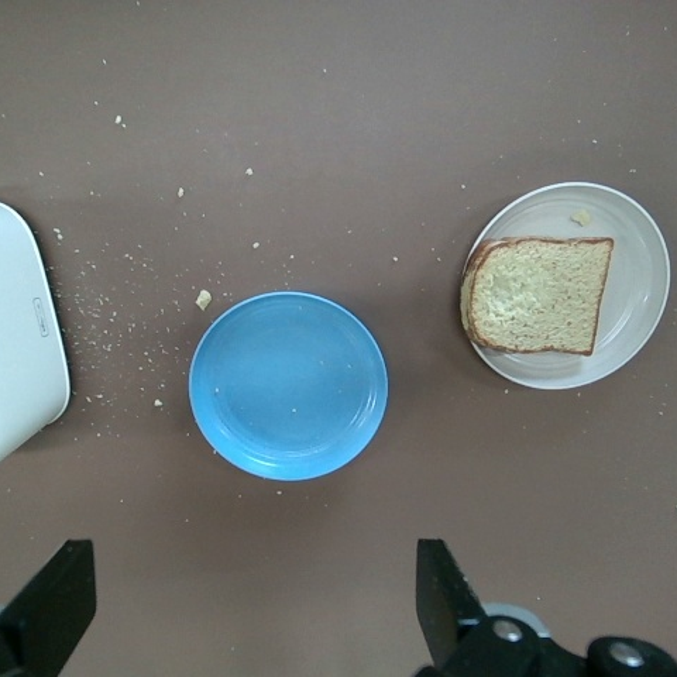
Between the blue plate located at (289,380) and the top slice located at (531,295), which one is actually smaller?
The top slice
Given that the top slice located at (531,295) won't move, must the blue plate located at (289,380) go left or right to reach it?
Right
